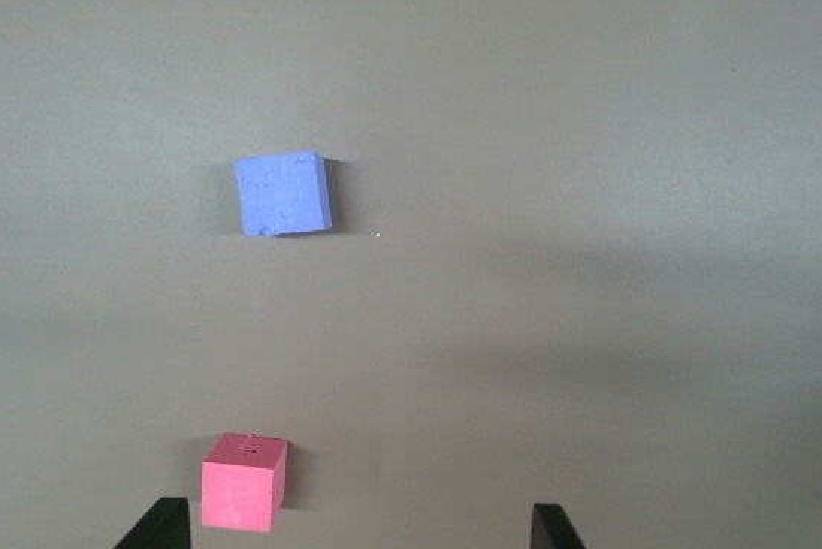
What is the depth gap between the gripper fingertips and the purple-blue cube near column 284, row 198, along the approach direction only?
0.287 m in the pointing direction.
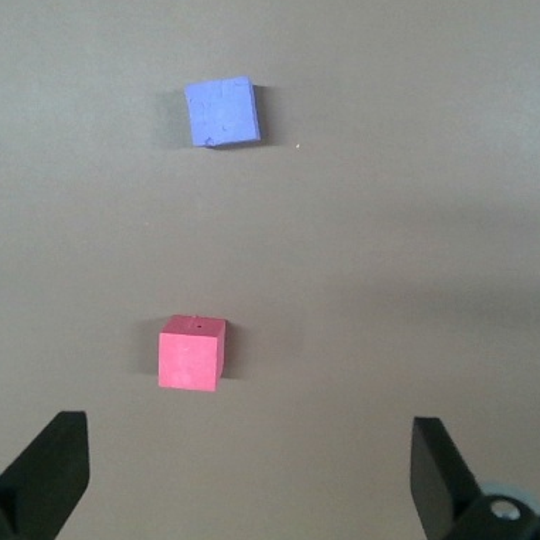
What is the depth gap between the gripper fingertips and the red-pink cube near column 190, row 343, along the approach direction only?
0.391 m in the pointing direction.
